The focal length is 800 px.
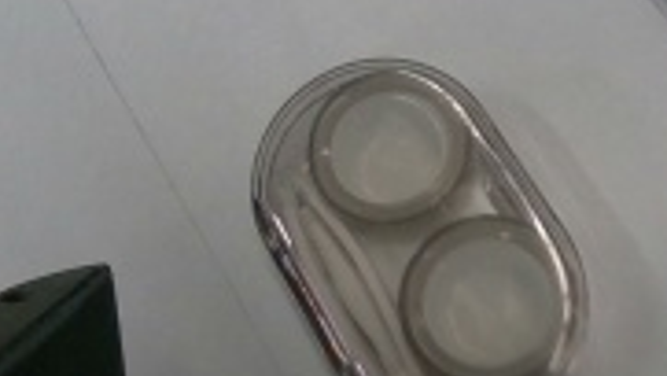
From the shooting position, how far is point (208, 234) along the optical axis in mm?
153

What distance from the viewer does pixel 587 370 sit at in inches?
4.95

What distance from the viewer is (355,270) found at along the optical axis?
4.87 inches

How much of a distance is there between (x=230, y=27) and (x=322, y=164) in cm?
4.7

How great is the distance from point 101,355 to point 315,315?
0.046 m

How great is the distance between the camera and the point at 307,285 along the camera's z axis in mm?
128

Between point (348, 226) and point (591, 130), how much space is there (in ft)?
0.154

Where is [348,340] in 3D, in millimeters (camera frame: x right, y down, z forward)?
(3, 23, 122)

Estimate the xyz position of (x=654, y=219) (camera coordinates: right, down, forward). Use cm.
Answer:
(5.4, 0.5, 12.9)

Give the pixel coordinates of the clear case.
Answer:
(425, 252)

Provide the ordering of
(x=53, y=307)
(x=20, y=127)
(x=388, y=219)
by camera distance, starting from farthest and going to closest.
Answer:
(x=20, y=127), (x=388, y=219), (x=53, y=307)

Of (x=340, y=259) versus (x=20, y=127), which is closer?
(x=340, y=259)

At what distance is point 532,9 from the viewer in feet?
0.481

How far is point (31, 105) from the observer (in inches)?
6.77

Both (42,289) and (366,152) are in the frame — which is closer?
(42,289)

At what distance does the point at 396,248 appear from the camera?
123 millimetres

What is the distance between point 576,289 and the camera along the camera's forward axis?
12.9cm

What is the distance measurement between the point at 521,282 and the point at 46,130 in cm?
10.3
